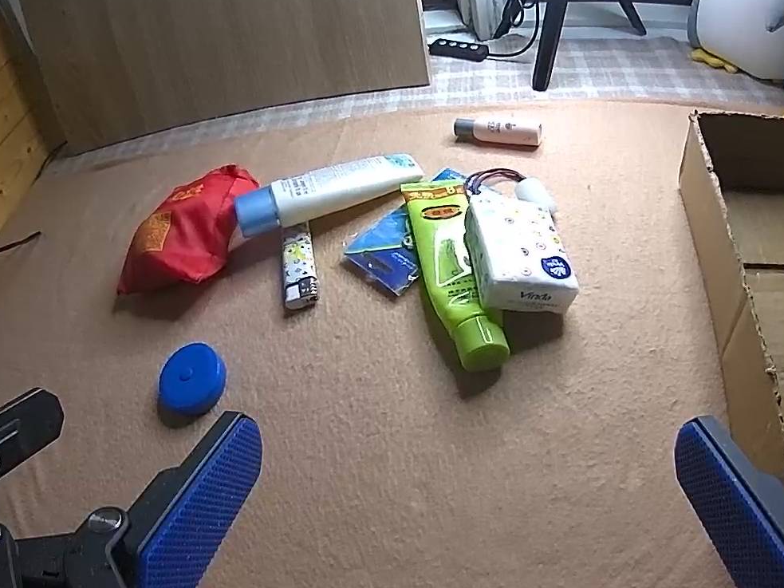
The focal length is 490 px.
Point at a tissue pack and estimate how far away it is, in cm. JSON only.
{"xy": [521, 257], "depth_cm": 27.3}
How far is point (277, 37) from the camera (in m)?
0.45
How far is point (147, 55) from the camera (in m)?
0.46
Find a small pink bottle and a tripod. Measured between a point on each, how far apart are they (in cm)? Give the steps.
Small pink bottle: pixel (498, 129), depth ≈ 39.0 cm
Tripod: pixel (554, 14), depth ≈ 42.2 cm
Difference across the image ≈ 14.4 cm
Depth difference = 42.2 − 39.0 = 3.2 cm
Total distance = √(difference across the image² + depth difference²) = √(14.4² + 3.2²) = 14.8 cm
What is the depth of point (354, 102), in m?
0.48
